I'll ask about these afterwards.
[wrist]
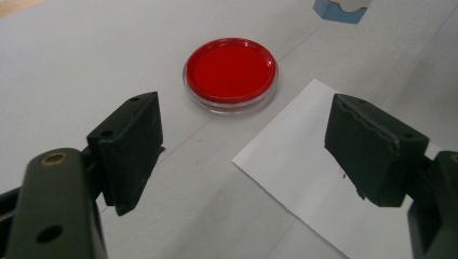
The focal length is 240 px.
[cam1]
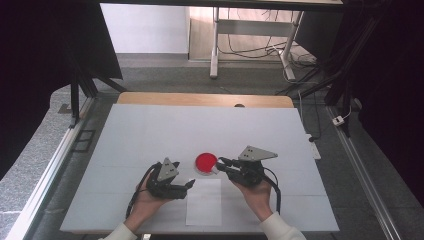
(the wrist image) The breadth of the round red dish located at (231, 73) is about 0.075 metres.
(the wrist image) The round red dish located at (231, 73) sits 0.195 metres from the camera.
